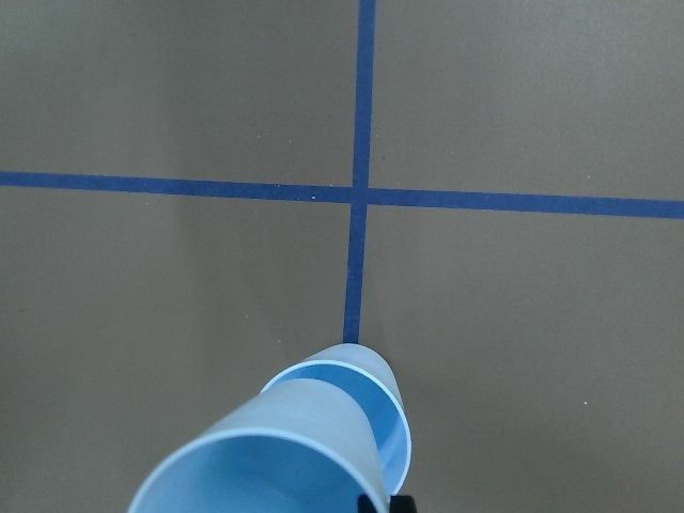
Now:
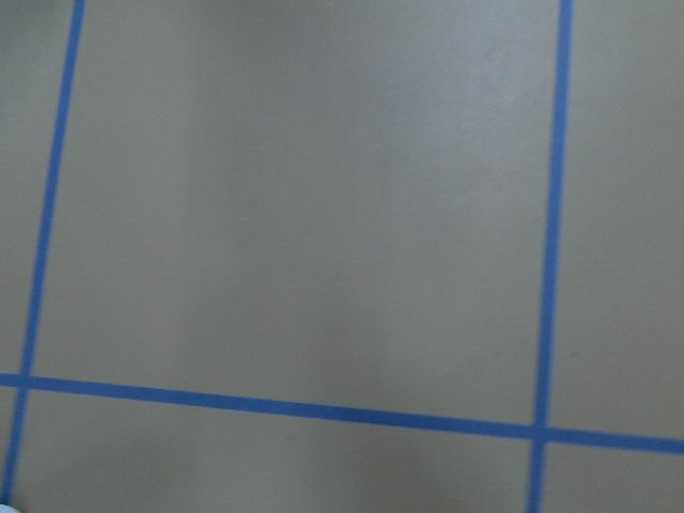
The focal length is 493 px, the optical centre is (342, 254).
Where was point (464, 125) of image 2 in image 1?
out of view
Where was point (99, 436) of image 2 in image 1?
[465, 259]
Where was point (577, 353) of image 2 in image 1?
out of view
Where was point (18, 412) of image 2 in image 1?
[352, 232]
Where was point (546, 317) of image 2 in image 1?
out of view
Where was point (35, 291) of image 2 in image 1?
[362, 77]
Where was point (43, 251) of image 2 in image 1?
[369, 23]
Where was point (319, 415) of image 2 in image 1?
out of view
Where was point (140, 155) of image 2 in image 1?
out of view
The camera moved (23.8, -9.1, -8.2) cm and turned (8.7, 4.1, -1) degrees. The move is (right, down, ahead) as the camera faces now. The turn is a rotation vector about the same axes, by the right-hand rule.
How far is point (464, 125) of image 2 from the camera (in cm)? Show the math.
Match in image 1: out of view, so can't triangulate
Depth ≈ 37.5 cm
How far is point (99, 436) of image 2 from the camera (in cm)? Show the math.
Match in image 1: (465, 259)
Lens distortion: small
Corrected for the turn = (465, 259) rotated by (-8.7, -4.1, 1) degrees = (429, 336)
Disparity in x = 429 - 99 = 330 px
Pixels from centre = 429 - 342 = 87 px
Depth = (focal length * move right - pixels from centre * move ahead) / disparity = (493 * 23.8 - 87 * (-8.2)) / 330 = (11733.4 - (-713.4)) / 330 = 12446.8 / 330 = 37.7 cm
